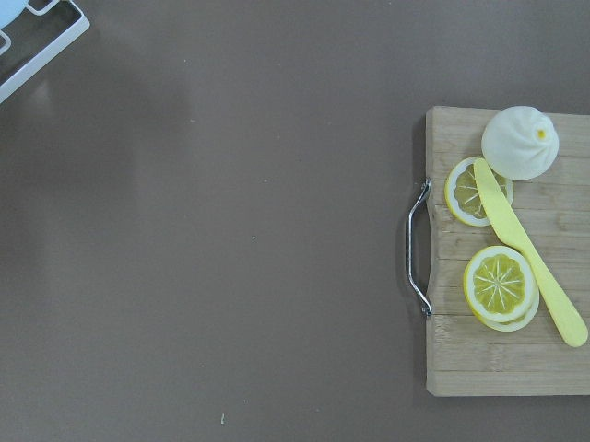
Give the 3D distance separating the point at [301, 50] and the point at [205, 302].
[A] 22.8 centimetres [B] 8.0 centimetres [C] 4.8 centimetres [D] 13.5 centimetres

A

Give the depth of the point at [301, 50] relative to the camera.
[A] 149.1 centimetres [B] 299.7 centimetres [C] 36.9 centimetres [D] 74.2 centimetres

C

How far back from the lens is the point at [289, 40]?
[A] 79.1 centimetres [B] 36.9 centimetres

B

Please report the distance between the lens and the point at [205, 302].
[A] 58.9 centimetres [B] 34.3 centimetres [C] 19.9 centimetres [D] 11.6 centimetres

B

At what distance from the camera does the point at [58, 22] appear?
[A] 19.9 centimetres [B] 107.1 centimetres [C] 61.1 centimetres [D] 34.8 centimetres

D

If you stretched a string from the point at [289, 40] straight to the point at [168, 347], how long would it be?
[A] 27.4 centimetres [B] 12.5 centimetres [C] 2.6 centimetres [D] 5.7 centimetres

A

What is the true 3D distance from the point at [58, 22] to the point at [66, 196]?
[A] 14.4 centimetres [B] 59.4 centimetres [C] 120.8 centimetres [D] 29.2 centimetres

A

